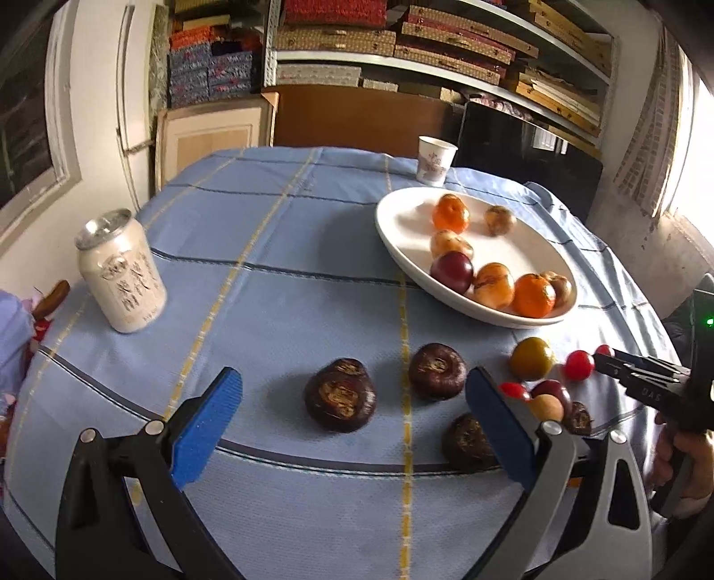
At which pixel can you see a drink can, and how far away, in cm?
(120, 276), 14.5 cm

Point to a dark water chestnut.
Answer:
(340, 395)

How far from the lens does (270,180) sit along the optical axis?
1.353 feet

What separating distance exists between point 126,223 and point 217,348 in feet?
0.391

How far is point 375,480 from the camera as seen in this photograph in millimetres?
133

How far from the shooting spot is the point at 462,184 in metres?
0.515

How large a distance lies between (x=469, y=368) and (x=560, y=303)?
137 mm

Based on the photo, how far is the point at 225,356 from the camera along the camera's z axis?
182mm

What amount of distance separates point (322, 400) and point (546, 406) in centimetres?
13.7

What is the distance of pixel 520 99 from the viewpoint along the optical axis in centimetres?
95.2

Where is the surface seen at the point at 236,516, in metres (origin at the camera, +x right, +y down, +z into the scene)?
(-0.065, 0.123, 0.104)

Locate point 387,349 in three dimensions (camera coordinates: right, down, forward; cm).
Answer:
(2.6, 4.2, 20.4)

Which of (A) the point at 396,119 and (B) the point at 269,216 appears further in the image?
(A) the point at 396,119

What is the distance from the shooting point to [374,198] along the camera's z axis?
394 millimetres

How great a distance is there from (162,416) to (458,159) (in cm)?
135.0

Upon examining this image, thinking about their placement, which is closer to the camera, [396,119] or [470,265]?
[470,265]

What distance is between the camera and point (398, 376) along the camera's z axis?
0.616 feet

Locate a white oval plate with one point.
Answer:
[401,241]

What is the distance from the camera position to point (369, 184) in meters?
0.436

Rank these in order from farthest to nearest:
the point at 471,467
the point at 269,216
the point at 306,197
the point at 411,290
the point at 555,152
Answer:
the point at 555,152 → the point at 306,197 → the point at 269,216 → the point at 411,290 → the point at 471,467
